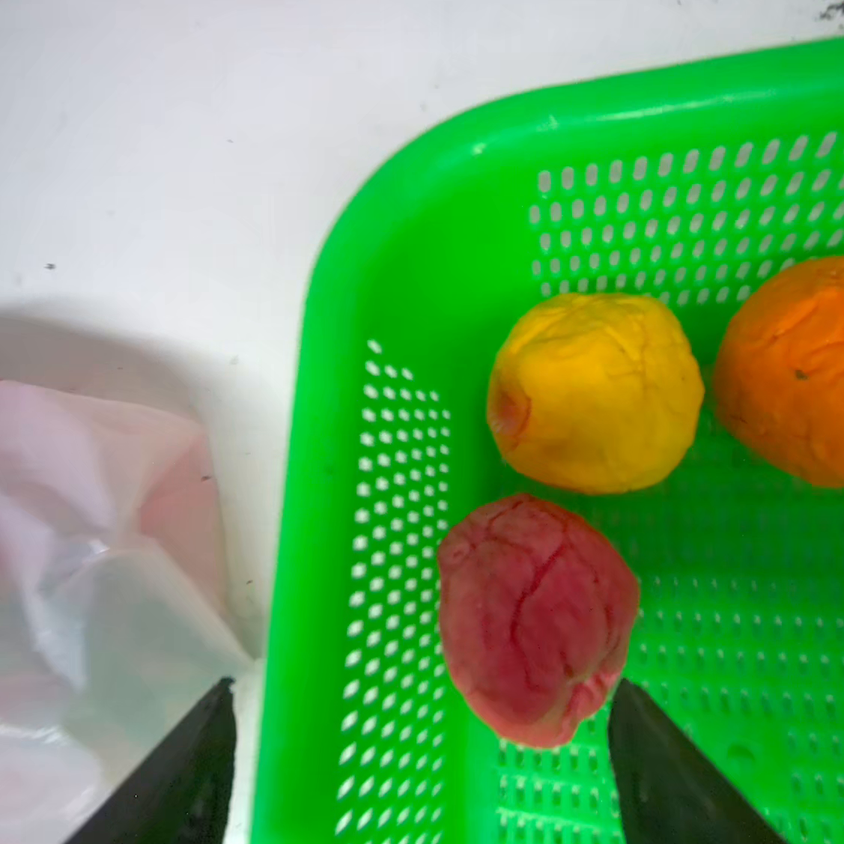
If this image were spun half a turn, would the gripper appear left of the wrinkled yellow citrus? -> No
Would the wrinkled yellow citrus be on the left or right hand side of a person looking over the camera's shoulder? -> Right
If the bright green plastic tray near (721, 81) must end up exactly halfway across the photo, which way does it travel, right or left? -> Left
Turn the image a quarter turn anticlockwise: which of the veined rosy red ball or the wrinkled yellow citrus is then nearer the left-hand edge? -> The wrinkled yellow citrus
